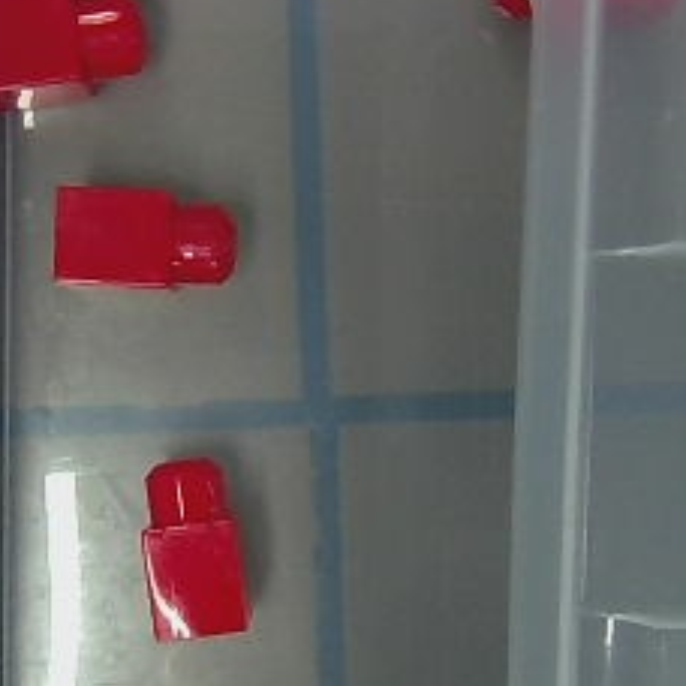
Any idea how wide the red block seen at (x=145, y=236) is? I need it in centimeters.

About 3.1 centimeters.

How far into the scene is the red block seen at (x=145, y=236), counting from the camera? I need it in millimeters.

About 444 millimeters.

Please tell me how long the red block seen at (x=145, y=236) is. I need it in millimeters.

About 58 millimeters.

